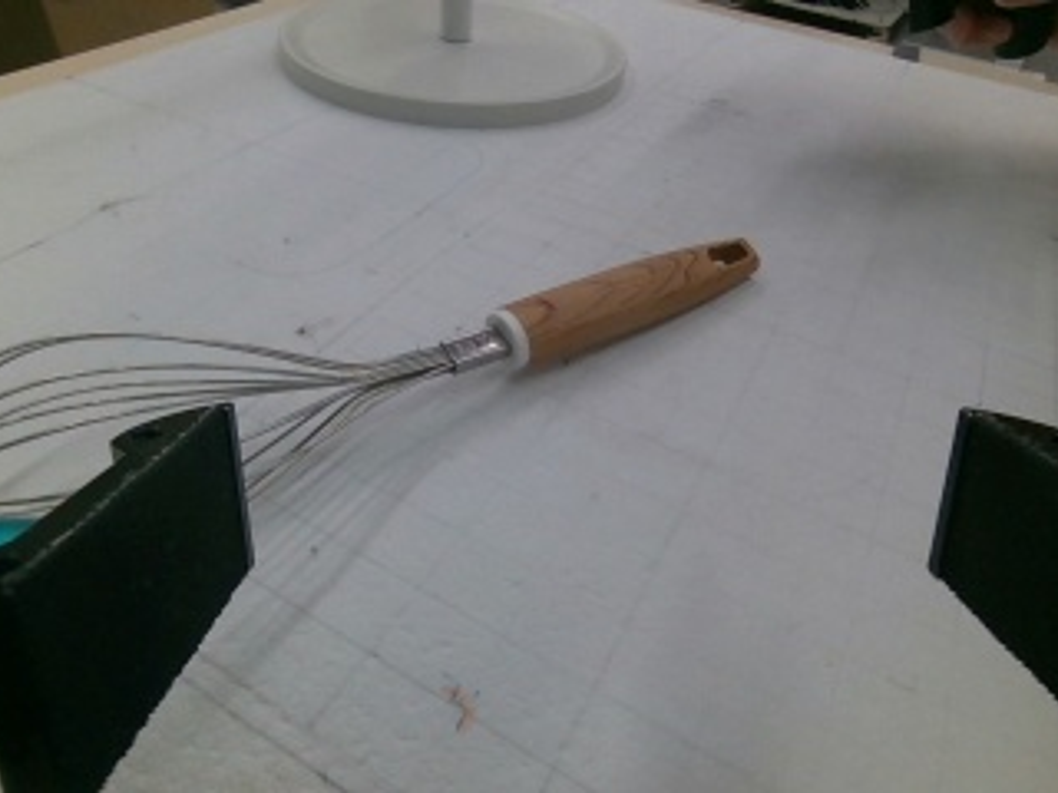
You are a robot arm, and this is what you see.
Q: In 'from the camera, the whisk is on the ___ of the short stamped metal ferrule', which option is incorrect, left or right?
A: right
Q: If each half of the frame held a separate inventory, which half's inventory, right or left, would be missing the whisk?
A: right
